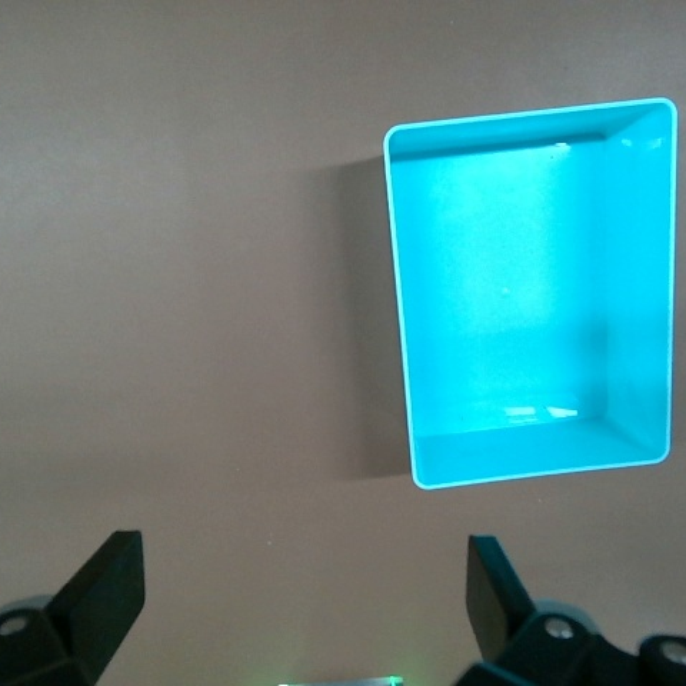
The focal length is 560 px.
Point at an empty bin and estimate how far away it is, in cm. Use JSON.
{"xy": [538, 456], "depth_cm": 53.9}
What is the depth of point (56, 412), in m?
0.595
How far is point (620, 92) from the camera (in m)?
0.541
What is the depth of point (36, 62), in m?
0.524
